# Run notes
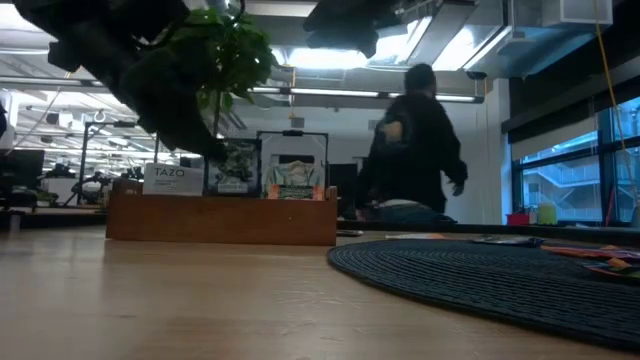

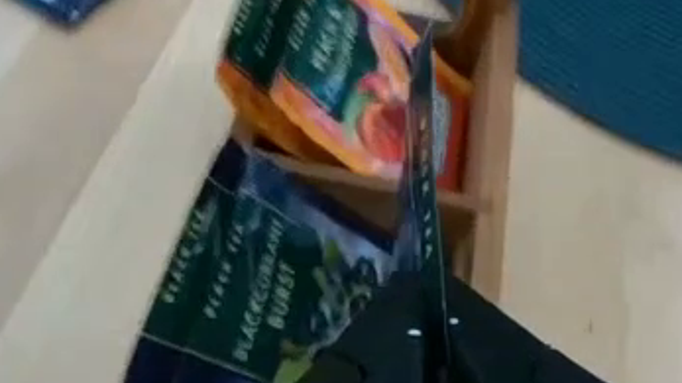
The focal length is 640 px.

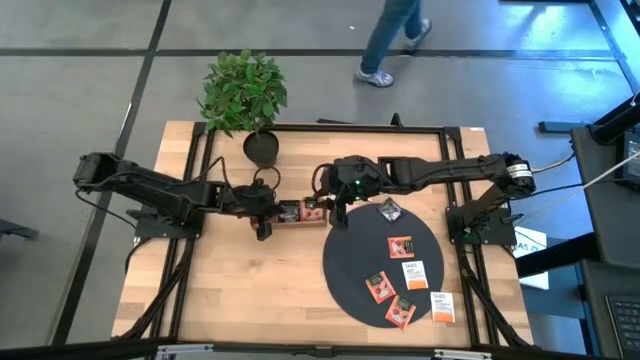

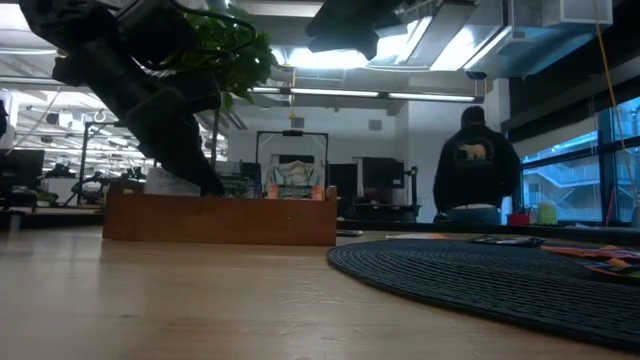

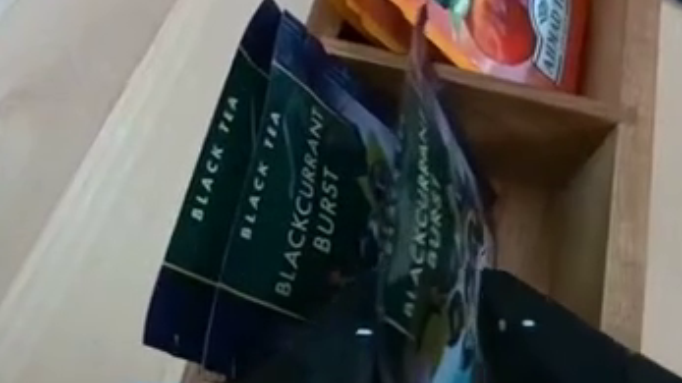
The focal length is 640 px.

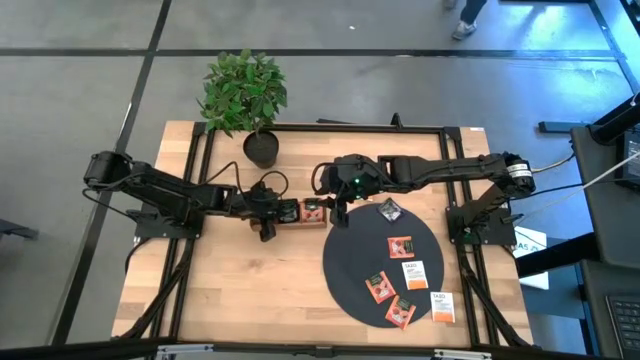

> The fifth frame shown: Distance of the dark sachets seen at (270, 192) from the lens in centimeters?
It's about 11.0 cm away.
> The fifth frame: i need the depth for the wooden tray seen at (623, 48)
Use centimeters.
Approximately 14.2 cm.
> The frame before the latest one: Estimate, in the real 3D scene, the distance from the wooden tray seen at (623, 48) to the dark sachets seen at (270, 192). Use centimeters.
Best guess: 8.9 cm.
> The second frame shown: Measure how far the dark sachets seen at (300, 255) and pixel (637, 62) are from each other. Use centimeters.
approx 18.4 cm
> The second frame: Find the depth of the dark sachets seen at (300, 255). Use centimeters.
I'd say 16.2 cm.
